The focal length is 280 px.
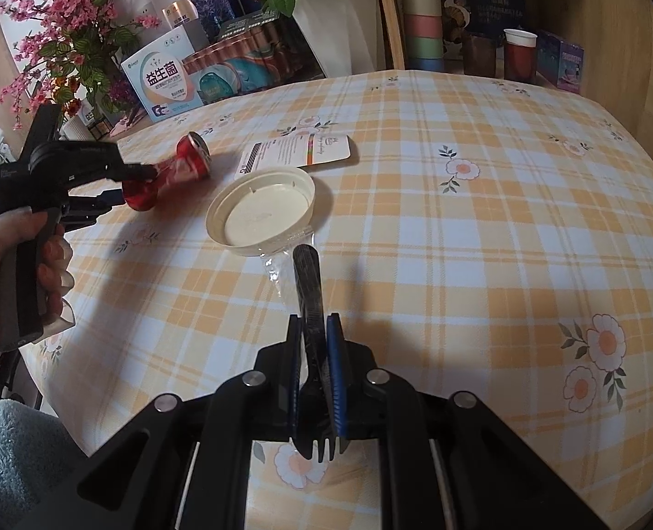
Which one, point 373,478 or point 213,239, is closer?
point 373,478

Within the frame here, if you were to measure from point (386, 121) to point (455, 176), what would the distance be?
0.392 feet

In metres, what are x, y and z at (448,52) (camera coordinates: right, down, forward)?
(0.282, -0.471, 0.458)

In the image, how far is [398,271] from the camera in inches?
6.70

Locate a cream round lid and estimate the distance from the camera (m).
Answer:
(261, 211), 0.230 m

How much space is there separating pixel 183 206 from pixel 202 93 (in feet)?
1.385

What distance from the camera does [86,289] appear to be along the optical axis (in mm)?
229

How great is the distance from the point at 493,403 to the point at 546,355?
43 mm

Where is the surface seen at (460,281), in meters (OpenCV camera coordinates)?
(0.080, 0.010, 0.156)

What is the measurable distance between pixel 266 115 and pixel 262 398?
0.391 metres

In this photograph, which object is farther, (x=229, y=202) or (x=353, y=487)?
(x=229, y=202)

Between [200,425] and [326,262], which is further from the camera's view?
[326,262]

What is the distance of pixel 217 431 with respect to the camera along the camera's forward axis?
53 mm

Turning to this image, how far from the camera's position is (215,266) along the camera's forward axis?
204 mm

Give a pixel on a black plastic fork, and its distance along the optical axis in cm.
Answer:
(307,282), 12.6 cm

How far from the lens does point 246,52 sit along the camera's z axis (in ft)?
1.327

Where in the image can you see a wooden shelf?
(613, 60)

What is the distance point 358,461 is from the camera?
11.2 centimetres

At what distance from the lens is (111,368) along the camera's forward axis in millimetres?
165

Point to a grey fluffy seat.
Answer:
[18,447]

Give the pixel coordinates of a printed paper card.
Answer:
(298, 153)

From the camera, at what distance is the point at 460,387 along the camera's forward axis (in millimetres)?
122
